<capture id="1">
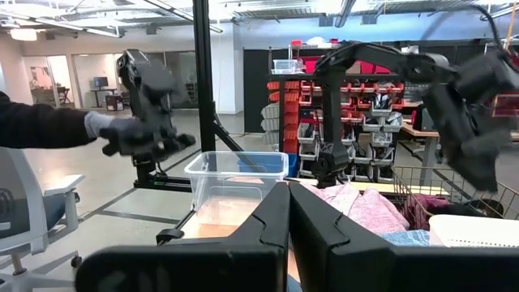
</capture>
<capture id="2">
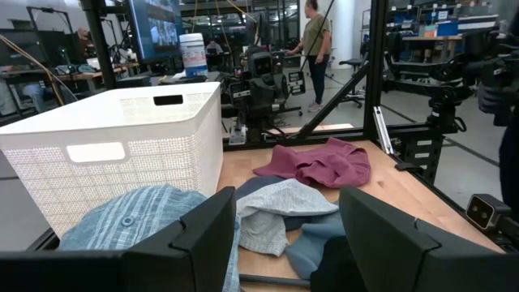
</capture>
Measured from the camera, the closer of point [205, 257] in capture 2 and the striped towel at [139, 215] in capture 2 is point [205, 257] in capture 2.
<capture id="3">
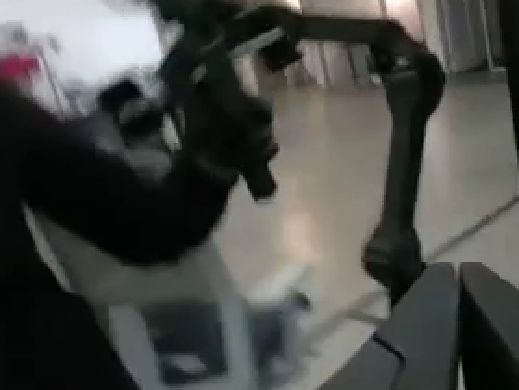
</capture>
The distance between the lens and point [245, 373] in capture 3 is 148 cm.
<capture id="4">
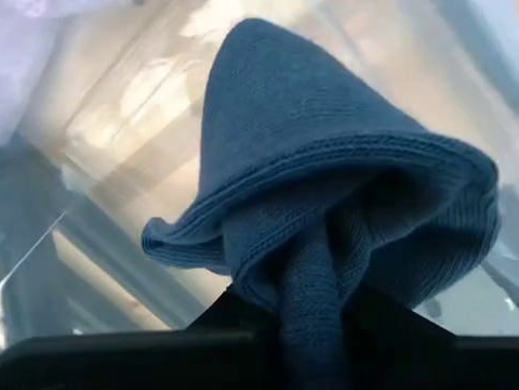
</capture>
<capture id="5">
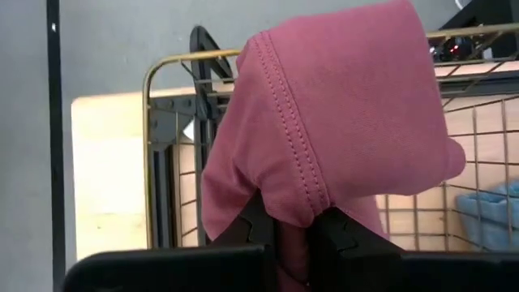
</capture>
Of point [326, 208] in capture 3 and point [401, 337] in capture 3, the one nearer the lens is point [401, 337] in capture 3.
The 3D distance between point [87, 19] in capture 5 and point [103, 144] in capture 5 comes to 123 cm.
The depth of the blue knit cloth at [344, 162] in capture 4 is 7 cm.
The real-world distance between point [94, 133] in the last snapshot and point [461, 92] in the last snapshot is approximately 41 cm.
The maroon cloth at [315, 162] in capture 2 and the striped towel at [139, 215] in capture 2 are 40 cm apart.
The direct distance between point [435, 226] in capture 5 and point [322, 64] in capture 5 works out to 27 cm.
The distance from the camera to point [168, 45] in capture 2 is 124 cm.
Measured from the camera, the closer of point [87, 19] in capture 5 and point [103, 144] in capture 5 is point [103, 144] in capture 5.
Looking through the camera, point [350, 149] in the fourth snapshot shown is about 7 cm away.
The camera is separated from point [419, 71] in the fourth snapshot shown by 20 cm.
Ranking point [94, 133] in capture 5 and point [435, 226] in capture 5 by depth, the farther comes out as point [94, 133] in capture 5.
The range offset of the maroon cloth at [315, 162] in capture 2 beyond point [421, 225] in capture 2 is 54 cm.
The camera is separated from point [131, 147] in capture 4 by 22 cm.
